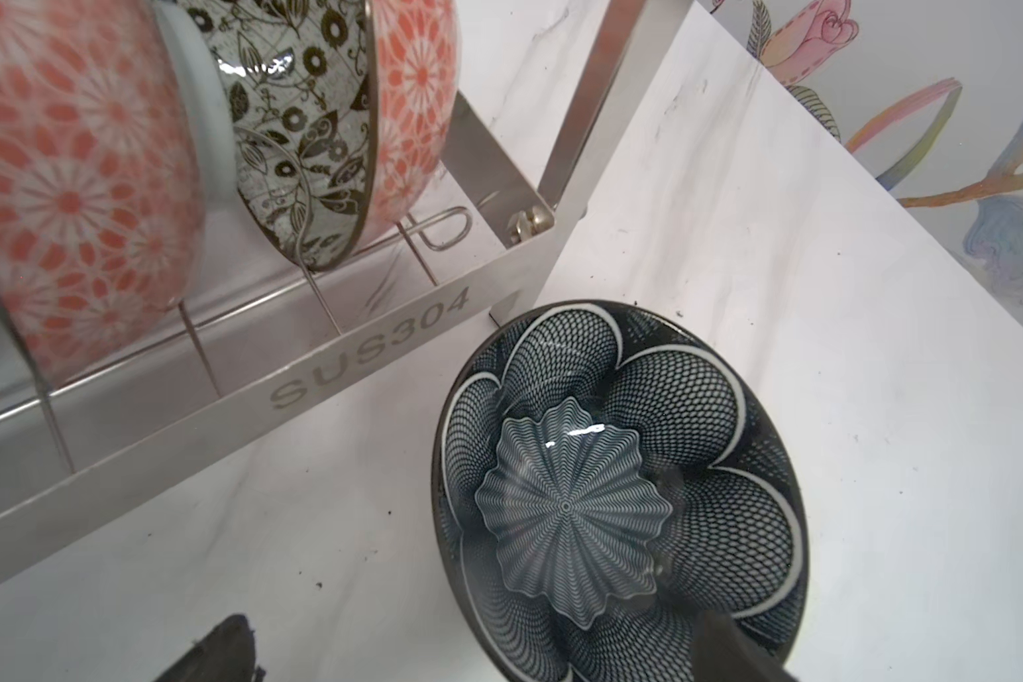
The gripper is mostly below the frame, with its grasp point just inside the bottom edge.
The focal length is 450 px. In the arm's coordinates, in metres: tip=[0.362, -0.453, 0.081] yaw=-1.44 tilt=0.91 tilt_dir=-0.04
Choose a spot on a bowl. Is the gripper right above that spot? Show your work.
Bowl: pixel (621, 511)
Spot straight below the gripper: (429, 629)
Offset right in the image ≈ 0.069 m
Offset up in the image ≈ 0.036 m
Image right, in the arm's axes = (cos(yaw), sin(yaw)) = (cos(-1.44), sin(-1.44)) = (0.130, -0.991)
Image up, in the arm's axes = (-sin(yaw), cos(yaw)) = (0.991, 0.130)
Move = offset right × image right + offset up × image up = 0.069 × (0.130, -0.991) + 0.036 × (0.991, 0.130) = (0.045, -0.064) m
New position = tip + move = (0.362, -0.453) + (0.045, -0.064) = (0.407, -0.517) m
Length of the move = √(0.045² + (-0.064)²) = 0.078 m
Lined up (within 0.02 m)? 0.078 ≥ 0.02, so no
